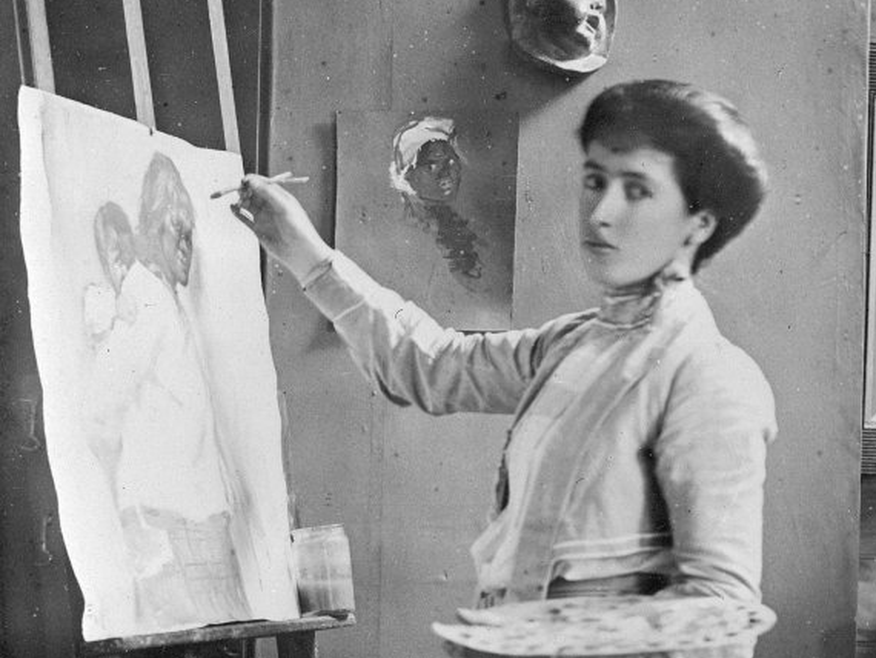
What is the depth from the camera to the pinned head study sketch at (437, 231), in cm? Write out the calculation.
Edge pixels: (467, 129), (467, 330)
Real size across the view ≈ 27.9 cm
Size in pixels = 330 - 129 = 201 px
Focal length ≈ 1250 px
Distance = focal length × real size / size in pixels = 1250 × 27.9 / 201 = 173.5 cm
